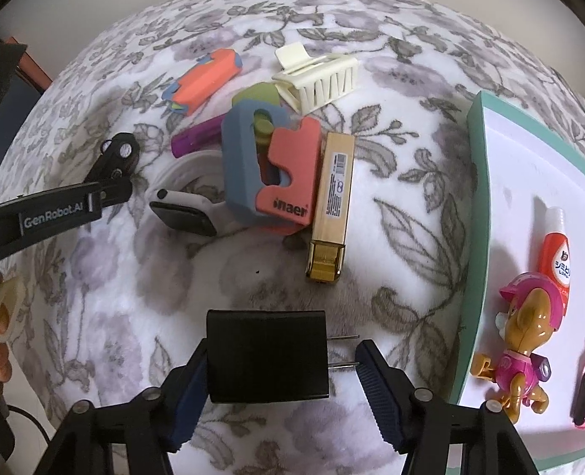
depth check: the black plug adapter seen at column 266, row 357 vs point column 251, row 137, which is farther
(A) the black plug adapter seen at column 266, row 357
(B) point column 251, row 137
B
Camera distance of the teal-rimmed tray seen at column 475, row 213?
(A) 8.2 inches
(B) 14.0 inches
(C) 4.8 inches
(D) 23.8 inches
C
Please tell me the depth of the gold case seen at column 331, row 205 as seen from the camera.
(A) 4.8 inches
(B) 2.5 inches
A
